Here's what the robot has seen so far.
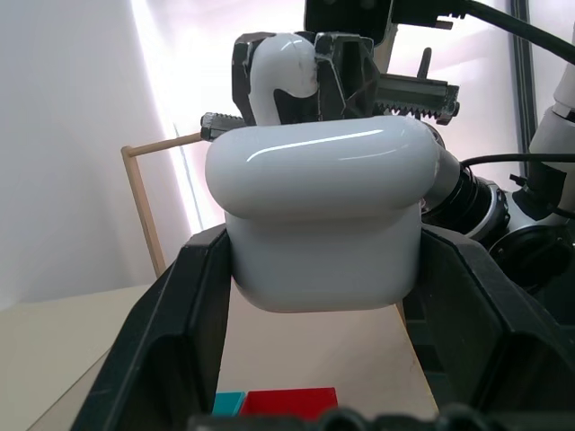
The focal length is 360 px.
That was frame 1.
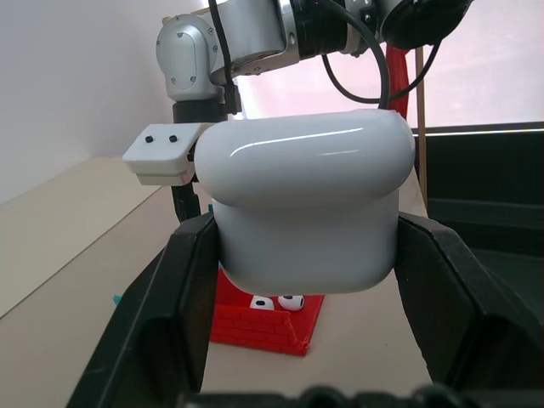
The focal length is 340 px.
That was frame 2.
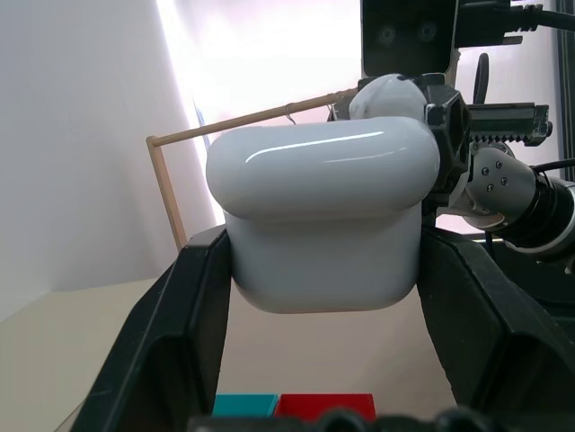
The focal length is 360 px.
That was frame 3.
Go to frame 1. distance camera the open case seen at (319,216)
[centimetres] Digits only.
7.9
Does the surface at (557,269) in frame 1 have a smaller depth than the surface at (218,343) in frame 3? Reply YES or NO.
NO
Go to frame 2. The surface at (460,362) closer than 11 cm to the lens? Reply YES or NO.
YES
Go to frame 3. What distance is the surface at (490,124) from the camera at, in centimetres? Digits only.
13.6
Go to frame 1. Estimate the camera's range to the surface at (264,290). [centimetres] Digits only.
9.0
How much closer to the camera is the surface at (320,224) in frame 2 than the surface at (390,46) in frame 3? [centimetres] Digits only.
7.2
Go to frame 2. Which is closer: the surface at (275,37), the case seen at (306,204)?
case seen at (306,204)
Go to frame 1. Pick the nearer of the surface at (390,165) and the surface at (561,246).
surface at (390,165)
